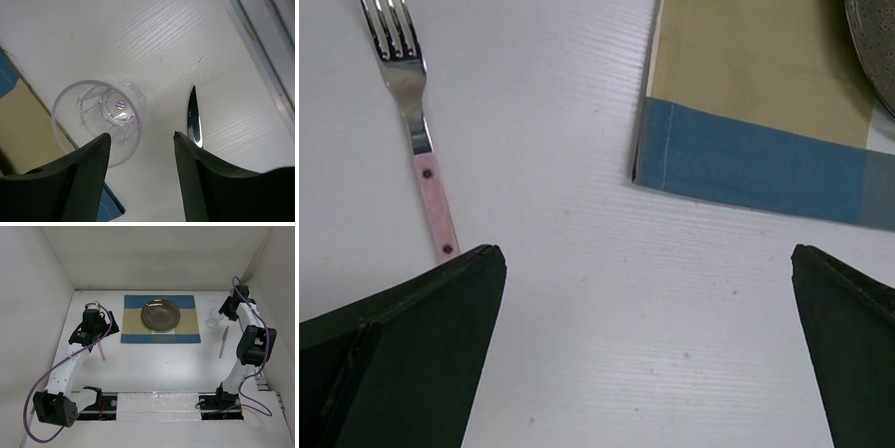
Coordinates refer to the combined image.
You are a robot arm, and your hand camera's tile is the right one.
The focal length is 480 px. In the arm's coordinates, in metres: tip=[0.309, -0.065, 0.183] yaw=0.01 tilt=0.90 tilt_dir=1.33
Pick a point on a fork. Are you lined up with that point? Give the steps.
Fork: pixel (409, 110)
Spot straight below the gripper: (579, 220)
Offset right in the picture: about -0.099 m
Offset up in the picture: about 0.067 m
Picture right, in the arm's axes = (cos(yaw), sin(yaw)) = (cos(0.01), sin(0.01)) = (1.000, 0.010)
Picture up, in the arm's axes = (-sin(yaw), cos(yaw)) = (-0.010, 1.000)
Move = offset right * picture right + offset up * picture up = -0.099 * (1.000, 0.010) + 0.067 * (-0.010, 1.000) = (-0.100, 0.066) m
Goal = tip + move = (0.309, -0.065) + (-0.100, 0.066) = (0.209, 0.001) m
Length of the move = sqrt((-0.100)^2 + 0.066^2) = 0.120 m
Lined up (within 0.02 m)? 0.120 >= 0.02, so no
